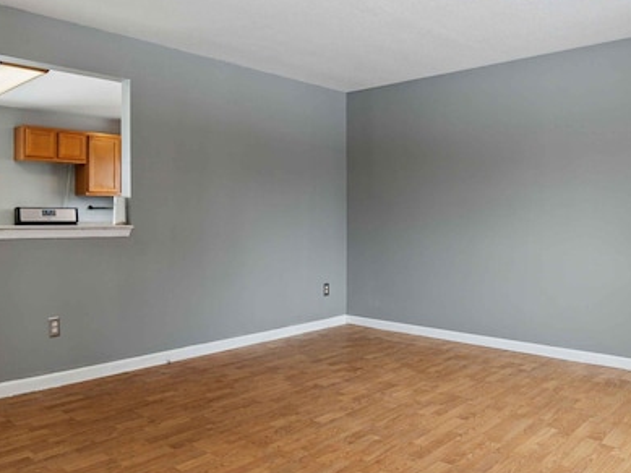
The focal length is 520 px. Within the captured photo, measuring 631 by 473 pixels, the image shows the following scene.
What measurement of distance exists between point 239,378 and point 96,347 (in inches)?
40.7

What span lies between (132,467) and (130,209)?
1.97m

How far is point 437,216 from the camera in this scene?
5101 mm

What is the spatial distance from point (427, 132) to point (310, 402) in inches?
117

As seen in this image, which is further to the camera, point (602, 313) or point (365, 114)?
point (365, 114)

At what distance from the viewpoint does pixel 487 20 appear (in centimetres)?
364

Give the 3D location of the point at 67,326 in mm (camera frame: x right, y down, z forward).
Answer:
(-1698, 616, 3423)

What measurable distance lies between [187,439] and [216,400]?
590 millimetres

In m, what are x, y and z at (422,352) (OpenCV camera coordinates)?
(0.87, 0.97, 4.57)

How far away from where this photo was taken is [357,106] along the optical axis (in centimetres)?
559

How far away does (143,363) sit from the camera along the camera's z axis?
12.6 feet

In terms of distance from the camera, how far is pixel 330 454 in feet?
8.38

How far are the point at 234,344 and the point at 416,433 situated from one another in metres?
2.09

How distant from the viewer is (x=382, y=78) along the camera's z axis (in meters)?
5.11

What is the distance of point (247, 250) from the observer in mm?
4665

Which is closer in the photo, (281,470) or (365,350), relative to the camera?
(281,470)

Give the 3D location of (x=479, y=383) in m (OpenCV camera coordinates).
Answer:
(1.09, 0.99, 3.78)

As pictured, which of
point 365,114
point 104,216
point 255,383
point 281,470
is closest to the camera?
point 281,470

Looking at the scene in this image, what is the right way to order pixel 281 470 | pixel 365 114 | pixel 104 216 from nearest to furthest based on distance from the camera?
pixel 281 470 → pixel 365 114 → pixel 104 216

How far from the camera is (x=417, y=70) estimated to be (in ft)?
16.0

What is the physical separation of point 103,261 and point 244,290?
1.39 metres

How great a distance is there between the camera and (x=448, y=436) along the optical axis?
2842mm

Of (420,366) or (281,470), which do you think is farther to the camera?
(420,366)
